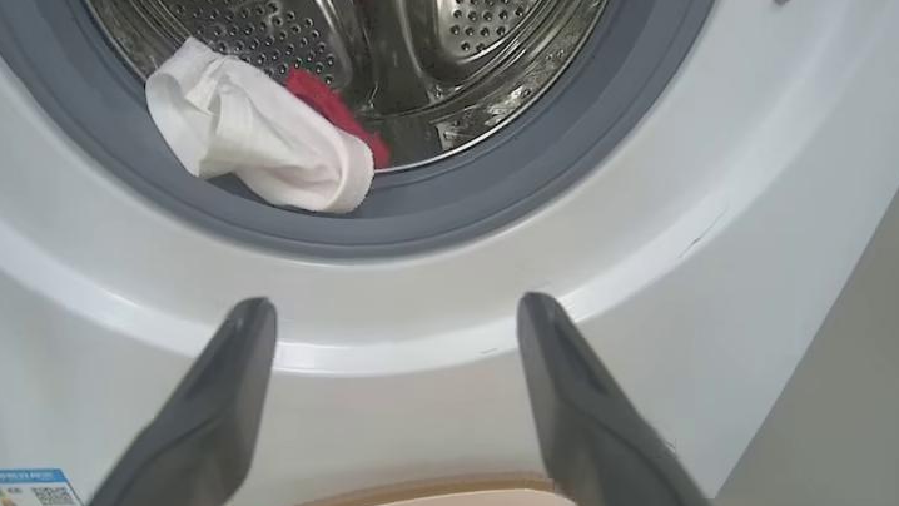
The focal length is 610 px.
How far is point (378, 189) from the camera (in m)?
0.38
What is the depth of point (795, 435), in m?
0.62
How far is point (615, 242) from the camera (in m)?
0.36
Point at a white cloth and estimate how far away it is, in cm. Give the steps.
Location: (258, 139)
Edge pixels: (145, 83), (369, 188)
Apparent size = √((369 − 145)² + (188 − 83)²) = 247 px
Real size ≈ 13.6 cm
Distance = focal length × real size ÷ apparent size = 610 × 13.6 ÷ 247 = 33.6 cm
